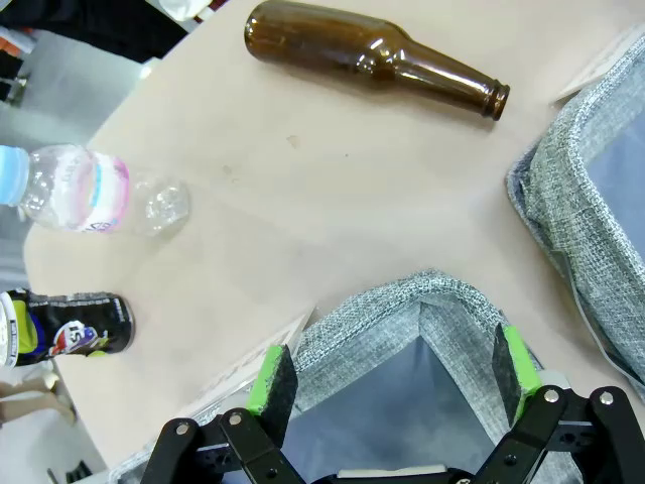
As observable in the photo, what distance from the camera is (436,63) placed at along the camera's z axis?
0.203 metres

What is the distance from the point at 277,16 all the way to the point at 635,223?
0.967ft

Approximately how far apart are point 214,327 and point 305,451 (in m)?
0.119

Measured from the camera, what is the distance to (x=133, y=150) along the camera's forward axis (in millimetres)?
321

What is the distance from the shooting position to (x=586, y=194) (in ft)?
0.403

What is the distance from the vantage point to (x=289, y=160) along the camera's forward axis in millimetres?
270

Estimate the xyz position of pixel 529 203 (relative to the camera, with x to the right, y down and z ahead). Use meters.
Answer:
(0.130, -0.028, 0.203)

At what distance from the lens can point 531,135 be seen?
22.1 centimetres

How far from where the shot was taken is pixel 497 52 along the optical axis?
0.230m

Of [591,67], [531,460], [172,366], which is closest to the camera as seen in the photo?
[531,460]

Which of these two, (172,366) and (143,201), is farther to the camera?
(172,366)

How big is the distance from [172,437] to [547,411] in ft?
0.347

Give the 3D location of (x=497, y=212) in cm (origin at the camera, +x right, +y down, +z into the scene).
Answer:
(11.7, -2.4, 22.5)

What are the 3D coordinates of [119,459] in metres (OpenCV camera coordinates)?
(-0.218, 0.227, 0.301)

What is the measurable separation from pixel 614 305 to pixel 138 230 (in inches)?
12.18

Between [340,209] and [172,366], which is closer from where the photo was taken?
[340,209]

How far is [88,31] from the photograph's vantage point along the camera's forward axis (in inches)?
33.12

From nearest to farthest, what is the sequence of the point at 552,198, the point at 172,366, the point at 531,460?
1. the point at 531,460
2. the point at 552,198
3. the point at 172,366

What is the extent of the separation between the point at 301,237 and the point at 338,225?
2.8 centimetres

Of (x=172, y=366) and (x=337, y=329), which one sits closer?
(x=337, y=329)

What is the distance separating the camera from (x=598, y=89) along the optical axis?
124 millimetres

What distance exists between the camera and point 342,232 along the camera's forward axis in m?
0.254

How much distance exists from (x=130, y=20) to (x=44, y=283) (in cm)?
102.3
